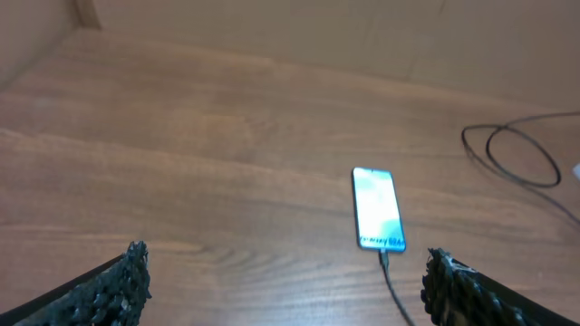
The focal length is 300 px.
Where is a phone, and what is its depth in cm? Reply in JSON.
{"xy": [379, 225], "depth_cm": 47.6}
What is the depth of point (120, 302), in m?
0.082
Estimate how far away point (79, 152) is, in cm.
49.6
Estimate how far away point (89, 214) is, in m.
0.428
